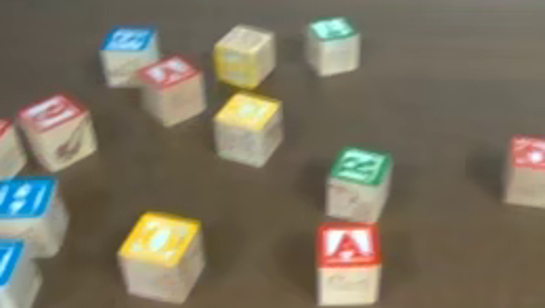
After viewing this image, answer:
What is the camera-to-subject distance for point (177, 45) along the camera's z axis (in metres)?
0.56

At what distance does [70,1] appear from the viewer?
61.1 cm

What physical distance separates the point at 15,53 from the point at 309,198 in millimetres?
267

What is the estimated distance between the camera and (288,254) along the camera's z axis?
1.254 ft

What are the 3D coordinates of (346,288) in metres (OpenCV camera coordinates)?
(0.038, 0.068, 0.343)

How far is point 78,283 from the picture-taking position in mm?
372

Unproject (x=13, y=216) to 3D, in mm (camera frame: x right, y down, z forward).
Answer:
(-127, 32, 370)

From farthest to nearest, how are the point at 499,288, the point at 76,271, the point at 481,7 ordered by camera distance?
1. the point at 481,7
2. the point at 76,271
3. the point at 499,288

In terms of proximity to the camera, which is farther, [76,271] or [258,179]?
[258,179]

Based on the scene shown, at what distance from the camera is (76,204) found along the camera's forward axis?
41.9 centimetres

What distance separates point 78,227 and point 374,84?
0.755ft

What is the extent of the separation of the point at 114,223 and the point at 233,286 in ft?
0.28

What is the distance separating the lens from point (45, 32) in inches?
22.51

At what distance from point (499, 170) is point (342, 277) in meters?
0.15

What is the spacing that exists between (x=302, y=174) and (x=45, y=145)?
0.15 metres

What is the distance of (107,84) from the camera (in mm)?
516

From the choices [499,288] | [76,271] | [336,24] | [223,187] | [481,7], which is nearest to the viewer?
[499,288]

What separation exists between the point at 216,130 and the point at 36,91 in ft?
0.49

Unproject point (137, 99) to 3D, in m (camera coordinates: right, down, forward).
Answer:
(-0.091, -0.037, 0.502)

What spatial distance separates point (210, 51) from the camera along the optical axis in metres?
0.55

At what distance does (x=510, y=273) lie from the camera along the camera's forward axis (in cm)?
36.3

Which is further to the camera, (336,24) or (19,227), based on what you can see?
(336,24)
